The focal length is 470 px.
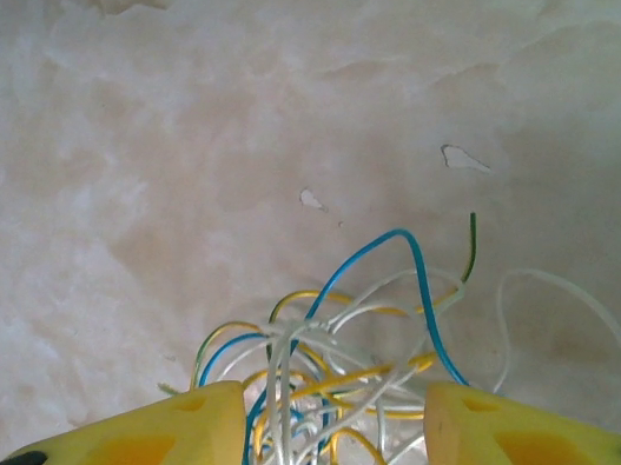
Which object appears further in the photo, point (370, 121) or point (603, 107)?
point (370, 121)

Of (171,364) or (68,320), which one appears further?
(68,320)

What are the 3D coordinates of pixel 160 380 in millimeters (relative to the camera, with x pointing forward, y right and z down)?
(186, -59, 59)

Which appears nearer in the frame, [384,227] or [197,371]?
[384,227]

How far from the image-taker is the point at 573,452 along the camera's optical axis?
0.065 m

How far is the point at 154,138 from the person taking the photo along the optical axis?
0.192 metres

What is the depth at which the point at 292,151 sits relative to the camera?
0.547 ft

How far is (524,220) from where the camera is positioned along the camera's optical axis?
13.5 cm

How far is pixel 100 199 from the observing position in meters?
0.203

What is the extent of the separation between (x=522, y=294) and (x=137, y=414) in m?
0.109

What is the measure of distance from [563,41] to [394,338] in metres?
0.104

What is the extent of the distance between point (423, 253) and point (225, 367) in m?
0.085

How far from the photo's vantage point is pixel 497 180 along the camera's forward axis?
13.8 cm

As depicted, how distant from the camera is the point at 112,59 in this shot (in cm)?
20.4

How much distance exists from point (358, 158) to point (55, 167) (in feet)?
0.473

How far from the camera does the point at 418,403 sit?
0.459 feet

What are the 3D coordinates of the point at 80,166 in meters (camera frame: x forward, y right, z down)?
(0.209, -0.101, -0.029)
